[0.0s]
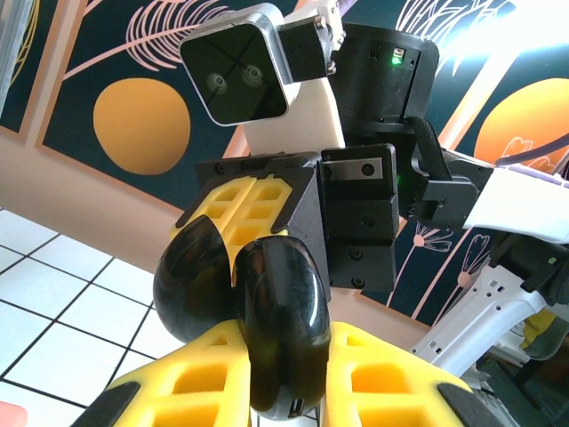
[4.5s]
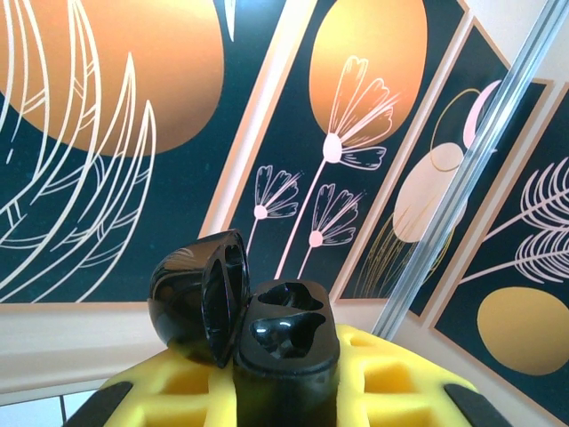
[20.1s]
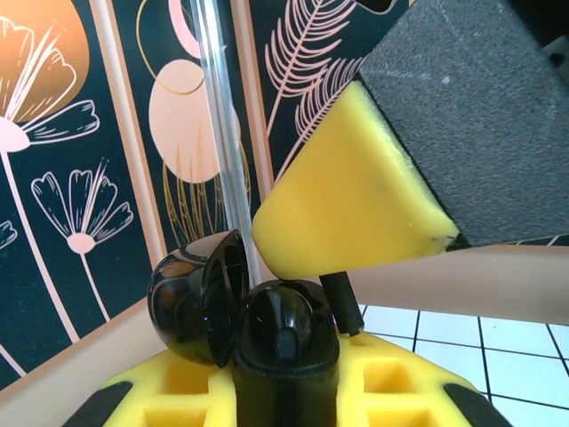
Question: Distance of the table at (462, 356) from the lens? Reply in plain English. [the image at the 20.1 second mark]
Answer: The camera is 21 inches from the table at (462, 356).

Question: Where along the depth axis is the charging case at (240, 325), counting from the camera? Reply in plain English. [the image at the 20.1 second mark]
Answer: The charging case at (240, 325) sits about 3 inches away.

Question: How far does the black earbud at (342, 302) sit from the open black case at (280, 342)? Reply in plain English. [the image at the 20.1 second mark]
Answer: That's roughly 1 inch.

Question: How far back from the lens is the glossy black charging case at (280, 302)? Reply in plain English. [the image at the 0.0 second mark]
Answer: Its depth is about 3 inches.

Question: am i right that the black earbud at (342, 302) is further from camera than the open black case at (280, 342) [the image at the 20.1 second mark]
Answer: Yep

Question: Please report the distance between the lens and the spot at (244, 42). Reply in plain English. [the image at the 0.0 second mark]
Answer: Somewhere near 6 inches.

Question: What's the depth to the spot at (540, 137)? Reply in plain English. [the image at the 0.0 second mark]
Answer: Somewhere near 27 inches.

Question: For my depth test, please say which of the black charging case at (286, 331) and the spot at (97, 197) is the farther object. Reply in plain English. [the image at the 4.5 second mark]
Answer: That's the spot at (97, 197).

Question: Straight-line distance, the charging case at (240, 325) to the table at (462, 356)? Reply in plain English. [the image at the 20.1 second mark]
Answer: 23 inches or so.

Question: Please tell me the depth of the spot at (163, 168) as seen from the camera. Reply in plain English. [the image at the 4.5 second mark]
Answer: 17 inches, roughly.

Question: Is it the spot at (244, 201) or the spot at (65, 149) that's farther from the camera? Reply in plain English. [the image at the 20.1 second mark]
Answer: The spot at (244, 201), by depth.

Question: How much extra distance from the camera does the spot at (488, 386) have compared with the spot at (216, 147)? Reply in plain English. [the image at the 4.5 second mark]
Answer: The spot at (488, 386) is farther by 12 inches.

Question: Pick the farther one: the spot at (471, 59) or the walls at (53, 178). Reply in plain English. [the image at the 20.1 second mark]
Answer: It's the walls at (53, 178).

